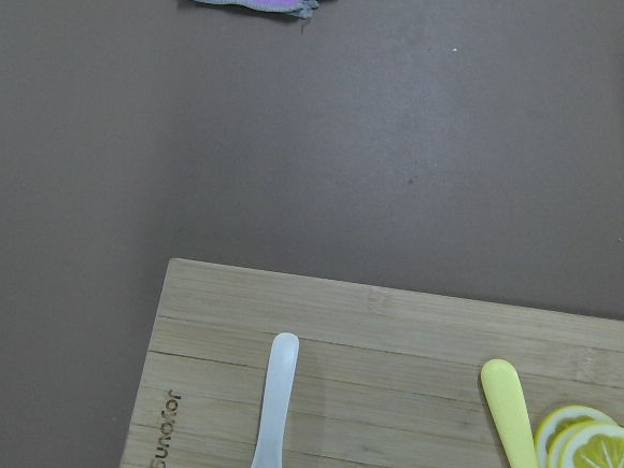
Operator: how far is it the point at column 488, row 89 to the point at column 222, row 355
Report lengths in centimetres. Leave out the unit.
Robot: 28.6
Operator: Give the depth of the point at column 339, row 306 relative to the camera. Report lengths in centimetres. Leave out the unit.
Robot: 32.9
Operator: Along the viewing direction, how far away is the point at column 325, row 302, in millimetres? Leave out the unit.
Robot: 330
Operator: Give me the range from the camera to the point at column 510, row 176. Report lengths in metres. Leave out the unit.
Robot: 0.374
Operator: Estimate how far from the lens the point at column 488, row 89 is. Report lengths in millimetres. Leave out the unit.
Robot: 396
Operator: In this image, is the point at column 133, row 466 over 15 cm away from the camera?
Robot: yes
